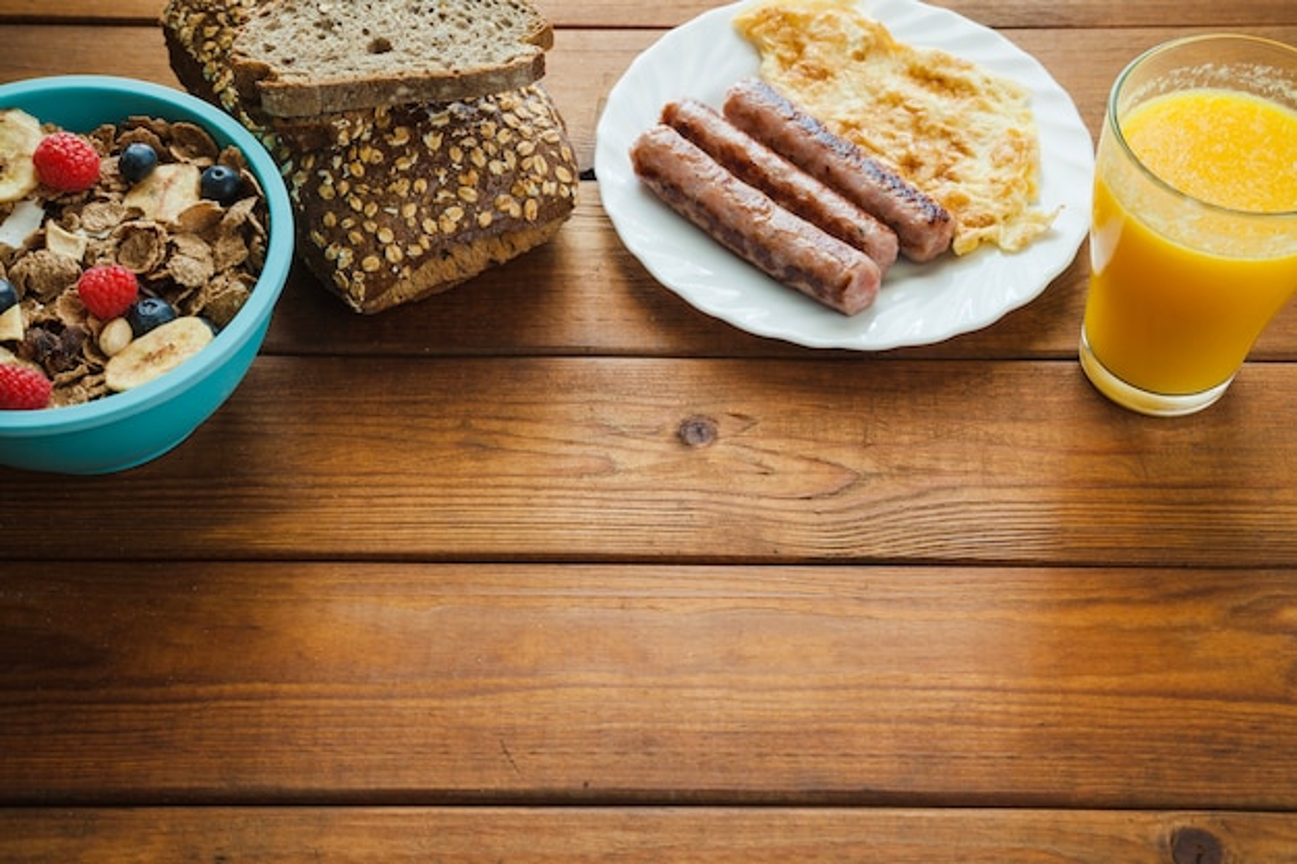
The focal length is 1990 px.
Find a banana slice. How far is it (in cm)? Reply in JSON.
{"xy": [156, 353], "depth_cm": 71.9}
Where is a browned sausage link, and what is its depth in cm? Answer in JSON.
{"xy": [753, 222], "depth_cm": 79.8}
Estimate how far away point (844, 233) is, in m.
0.802
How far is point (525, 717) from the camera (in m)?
0.701
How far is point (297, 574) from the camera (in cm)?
73.5
